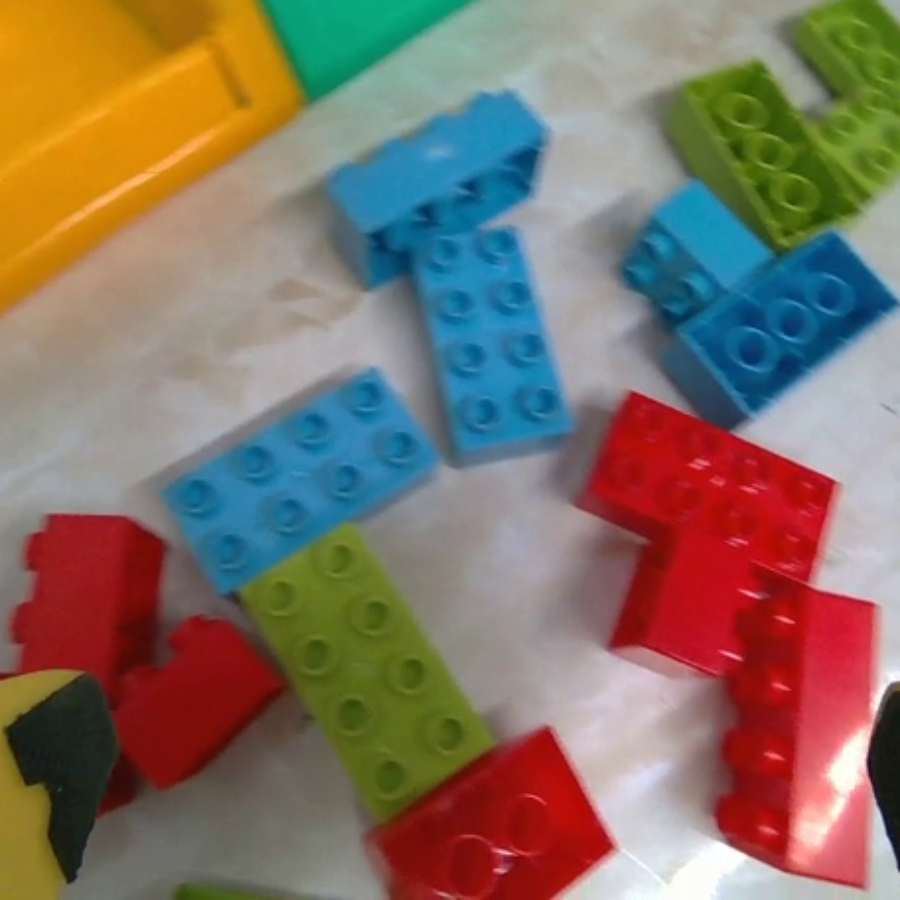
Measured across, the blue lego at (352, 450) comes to 3.1 centimetres.
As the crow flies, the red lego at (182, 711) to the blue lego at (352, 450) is 7.2 centimetres.
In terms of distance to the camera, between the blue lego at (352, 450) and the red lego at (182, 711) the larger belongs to the blue lego.
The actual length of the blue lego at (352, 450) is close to 6.2 centimetres.
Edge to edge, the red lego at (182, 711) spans 2.1 centimetres.
